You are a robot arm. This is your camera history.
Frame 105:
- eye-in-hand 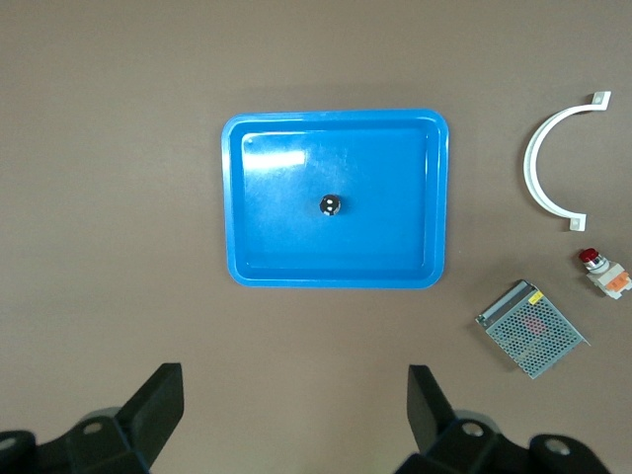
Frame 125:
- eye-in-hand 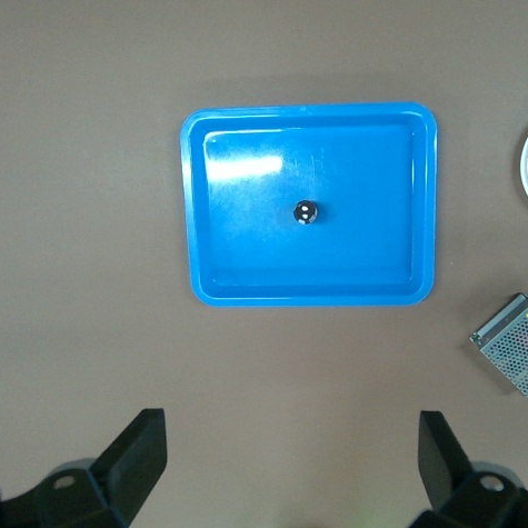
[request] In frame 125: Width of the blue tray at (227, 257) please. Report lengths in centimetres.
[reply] 33.3 cm
